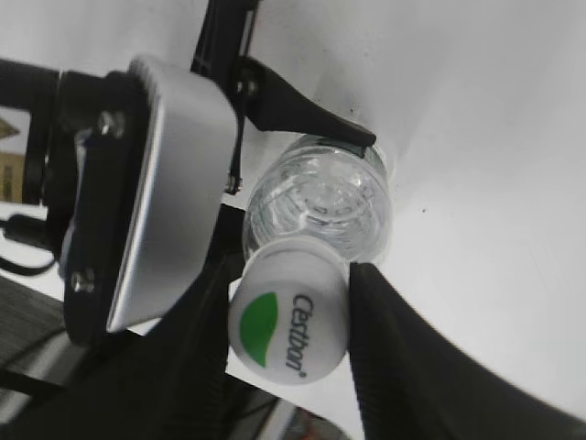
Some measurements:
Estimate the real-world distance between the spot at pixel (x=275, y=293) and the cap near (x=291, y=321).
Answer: 0.7 cm
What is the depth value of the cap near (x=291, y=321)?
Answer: 10.6 cm
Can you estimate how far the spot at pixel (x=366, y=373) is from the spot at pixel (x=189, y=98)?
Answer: 7.5 cm
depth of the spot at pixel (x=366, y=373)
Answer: 10.0 cm
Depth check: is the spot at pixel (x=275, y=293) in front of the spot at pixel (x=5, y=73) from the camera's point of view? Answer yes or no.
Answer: yes
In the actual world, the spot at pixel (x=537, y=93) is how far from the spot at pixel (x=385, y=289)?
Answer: 19.7 cm
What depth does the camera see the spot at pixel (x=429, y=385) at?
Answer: 6.8 cm
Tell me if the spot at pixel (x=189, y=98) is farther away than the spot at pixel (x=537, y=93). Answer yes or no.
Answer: no
